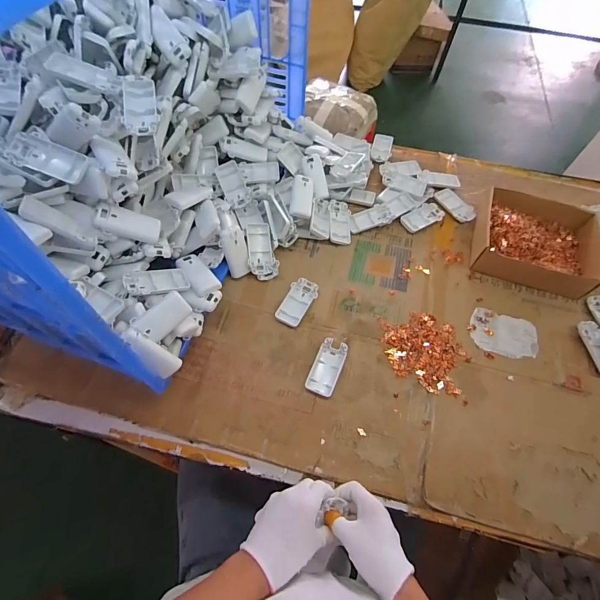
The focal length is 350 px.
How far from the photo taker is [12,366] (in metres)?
0.555

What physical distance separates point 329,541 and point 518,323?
47.5 centimetres

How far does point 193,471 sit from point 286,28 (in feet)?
2.703

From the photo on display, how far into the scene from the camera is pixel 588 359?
0.583m

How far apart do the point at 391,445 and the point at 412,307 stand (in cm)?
24.0

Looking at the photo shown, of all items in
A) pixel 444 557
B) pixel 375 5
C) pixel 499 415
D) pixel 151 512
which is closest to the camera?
pixel 499 415

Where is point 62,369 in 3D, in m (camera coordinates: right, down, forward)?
(-0.382, 0.111, 0.556)

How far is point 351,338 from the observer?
60.4 cm

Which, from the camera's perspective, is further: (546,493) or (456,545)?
(456,545)

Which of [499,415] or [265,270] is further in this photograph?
[265,270]

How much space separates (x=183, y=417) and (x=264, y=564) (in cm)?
24.3

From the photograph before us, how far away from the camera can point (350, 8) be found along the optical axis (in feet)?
5.897

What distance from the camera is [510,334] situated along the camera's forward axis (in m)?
0.606

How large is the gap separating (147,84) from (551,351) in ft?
2.561

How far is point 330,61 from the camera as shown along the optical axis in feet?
6.296

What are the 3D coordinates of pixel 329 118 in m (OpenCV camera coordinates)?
(0.104, -0.631, 1.202)

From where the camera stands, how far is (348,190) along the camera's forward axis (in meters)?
0.731

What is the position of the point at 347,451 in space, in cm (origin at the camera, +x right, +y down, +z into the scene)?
(7.2, 22.9, 52.1)

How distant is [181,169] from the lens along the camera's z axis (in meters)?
0.686

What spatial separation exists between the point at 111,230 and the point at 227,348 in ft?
0.846

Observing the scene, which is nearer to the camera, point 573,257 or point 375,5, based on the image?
point 573,257

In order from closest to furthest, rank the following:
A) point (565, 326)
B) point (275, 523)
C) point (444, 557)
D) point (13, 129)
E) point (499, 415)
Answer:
point (275, 523), point (13, 129), point (499, 415), point (565, 326), point (444, 557)

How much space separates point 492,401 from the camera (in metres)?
0.550
